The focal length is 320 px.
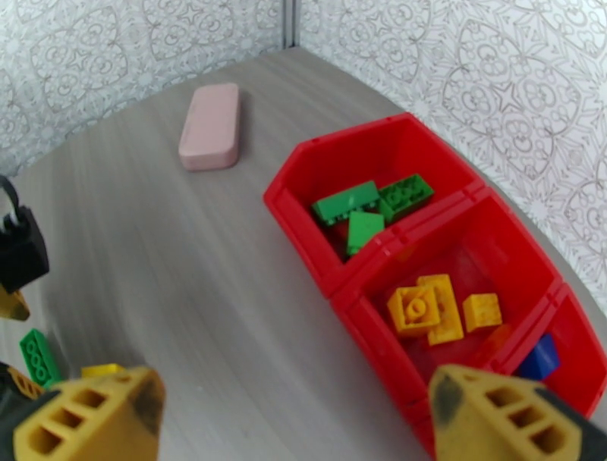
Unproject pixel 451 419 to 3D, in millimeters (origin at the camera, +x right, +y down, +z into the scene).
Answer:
(45, 56, 73)

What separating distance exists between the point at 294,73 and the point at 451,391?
54.1cm

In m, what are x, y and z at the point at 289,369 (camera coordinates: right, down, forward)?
(-0.009, 0.111, 0.242)

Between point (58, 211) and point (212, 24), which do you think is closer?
point (58, 211)

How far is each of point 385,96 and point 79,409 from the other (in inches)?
22.60

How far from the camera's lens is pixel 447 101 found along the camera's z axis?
1.329 ft

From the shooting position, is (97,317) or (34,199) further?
(34,199)

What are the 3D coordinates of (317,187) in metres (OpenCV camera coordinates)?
(0.017, -0.047, 0.325)

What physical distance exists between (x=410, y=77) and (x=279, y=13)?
33.8cm

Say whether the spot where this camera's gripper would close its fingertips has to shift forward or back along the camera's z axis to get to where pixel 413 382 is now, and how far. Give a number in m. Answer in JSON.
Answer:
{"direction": "forward", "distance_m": 0.106}

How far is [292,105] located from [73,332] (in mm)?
413

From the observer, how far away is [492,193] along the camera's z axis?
252mm

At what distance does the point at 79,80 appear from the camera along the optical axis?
41.2cm

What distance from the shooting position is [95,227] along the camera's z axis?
0.312 meters

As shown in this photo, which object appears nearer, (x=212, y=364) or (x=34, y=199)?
(x=212, y=364)

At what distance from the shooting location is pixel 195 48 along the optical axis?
20.52 inches

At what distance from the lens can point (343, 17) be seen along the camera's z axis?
0.475 meters

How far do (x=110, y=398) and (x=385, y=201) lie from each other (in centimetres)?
30.2

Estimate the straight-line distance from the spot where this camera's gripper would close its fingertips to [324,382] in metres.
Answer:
0.163

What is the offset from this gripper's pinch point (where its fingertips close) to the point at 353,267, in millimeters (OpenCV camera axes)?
(36, -24, 143)

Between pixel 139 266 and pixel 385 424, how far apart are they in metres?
0.271

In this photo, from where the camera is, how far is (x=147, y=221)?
319mm

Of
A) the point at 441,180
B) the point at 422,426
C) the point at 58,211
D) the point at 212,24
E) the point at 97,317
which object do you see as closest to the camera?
the point at 422,426

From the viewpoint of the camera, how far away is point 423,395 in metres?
0.189

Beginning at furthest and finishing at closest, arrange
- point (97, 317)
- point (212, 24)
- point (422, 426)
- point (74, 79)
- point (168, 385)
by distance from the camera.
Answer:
point (212, 24), point (74, 79), point (97, 317), point (168, 385), point (422, 426)

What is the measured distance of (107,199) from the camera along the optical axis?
335mm

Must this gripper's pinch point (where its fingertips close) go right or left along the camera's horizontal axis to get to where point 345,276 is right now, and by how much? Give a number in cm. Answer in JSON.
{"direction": "right", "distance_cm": 3.1}
